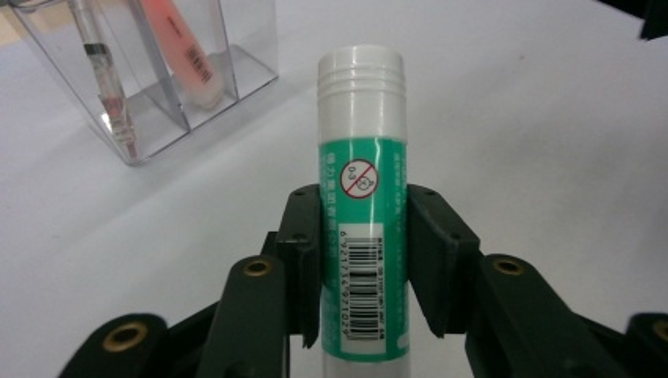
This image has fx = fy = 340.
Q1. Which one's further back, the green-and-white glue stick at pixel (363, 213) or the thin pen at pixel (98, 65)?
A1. It would be the thin pen.

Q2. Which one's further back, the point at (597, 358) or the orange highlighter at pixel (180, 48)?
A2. It would be the orange highlighter at pixel (180, 48).

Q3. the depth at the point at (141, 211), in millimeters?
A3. Maybe 194 millimeters.

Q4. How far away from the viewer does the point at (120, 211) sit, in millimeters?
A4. 193 millimeters or so.

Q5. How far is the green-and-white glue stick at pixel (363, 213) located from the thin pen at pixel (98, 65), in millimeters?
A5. 150 millimeters

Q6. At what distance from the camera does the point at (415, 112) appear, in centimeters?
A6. 25.5 centimeters or so.

